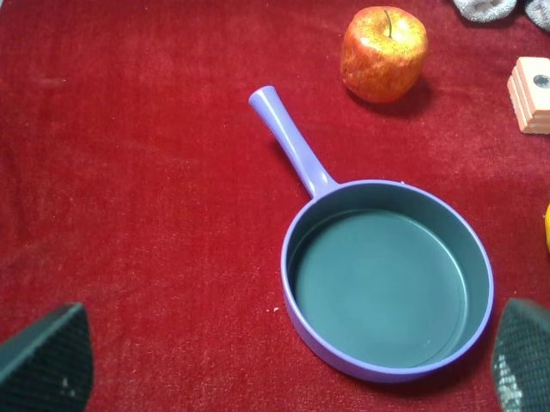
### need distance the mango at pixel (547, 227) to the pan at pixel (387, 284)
I get 0.141 m.

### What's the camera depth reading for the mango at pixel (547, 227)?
Roughly 0.418 m from the viewpoint.

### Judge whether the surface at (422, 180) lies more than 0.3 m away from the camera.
yep

